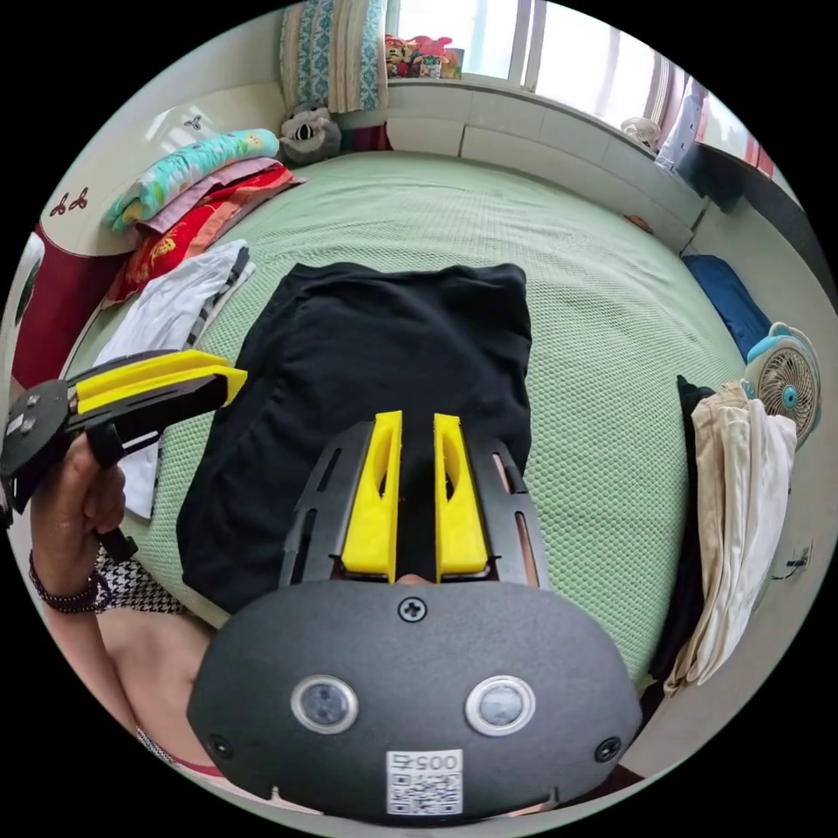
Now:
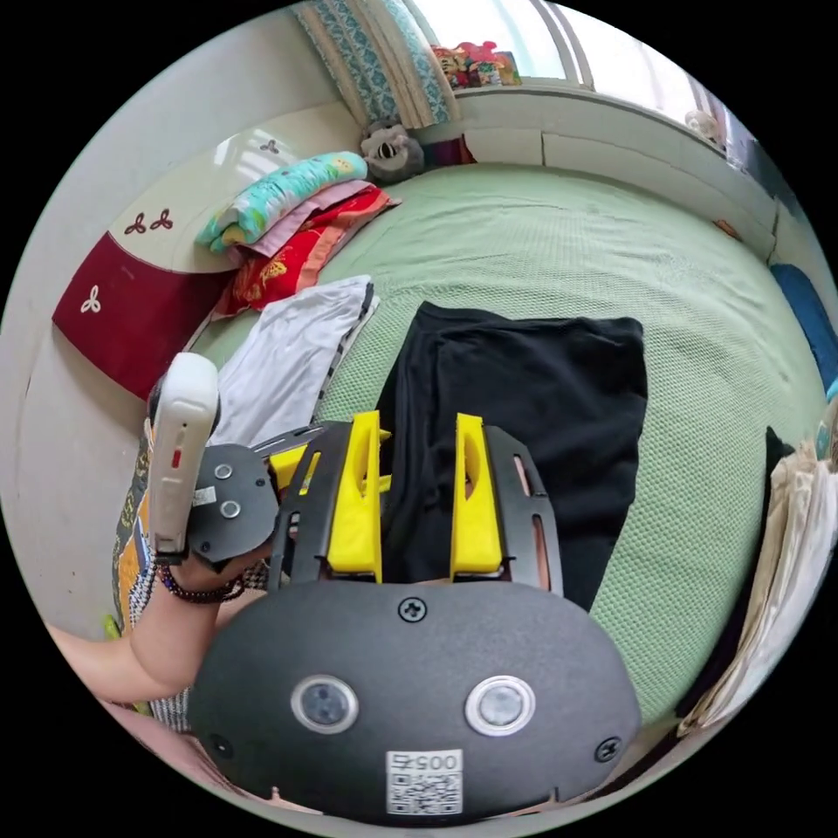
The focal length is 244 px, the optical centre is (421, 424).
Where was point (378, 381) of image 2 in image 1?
[237, 344]
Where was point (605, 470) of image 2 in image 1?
[492, 417]
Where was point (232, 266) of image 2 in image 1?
[129, 248]
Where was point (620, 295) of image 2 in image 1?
[506, 256]
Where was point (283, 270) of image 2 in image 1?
[172, 246]
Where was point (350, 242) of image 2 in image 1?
[245, 218]
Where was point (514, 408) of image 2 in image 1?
[378, 356]
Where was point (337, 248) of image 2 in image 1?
[230, 224]
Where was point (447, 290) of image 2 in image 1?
[323, 252]
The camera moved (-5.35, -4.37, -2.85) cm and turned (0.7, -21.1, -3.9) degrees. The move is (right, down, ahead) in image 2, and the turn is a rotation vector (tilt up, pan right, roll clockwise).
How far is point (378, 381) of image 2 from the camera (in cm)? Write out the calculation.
Match in image 1: (237, 344)
Lens distortion: too large to triangulate
Depth ≈ 32.2 cm
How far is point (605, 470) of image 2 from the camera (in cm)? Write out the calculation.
Match in image 1: (492, 417)
Lens distortion: too large to triangulate
Depth ≈ 19.8 cm
